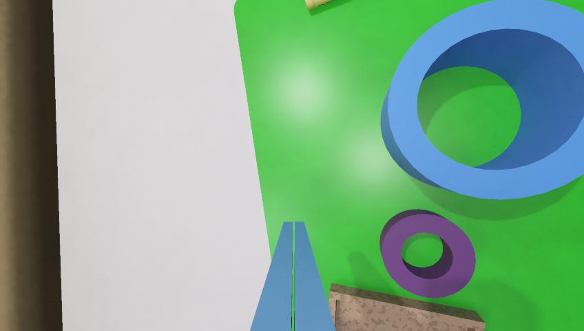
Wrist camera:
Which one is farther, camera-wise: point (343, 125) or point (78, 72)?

point (78, 72)

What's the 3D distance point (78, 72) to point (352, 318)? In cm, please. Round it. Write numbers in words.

forty-one centimetres

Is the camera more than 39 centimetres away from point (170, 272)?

nope

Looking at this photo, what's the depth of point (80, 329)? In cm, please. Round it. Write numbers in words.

twenty-eight centimetres

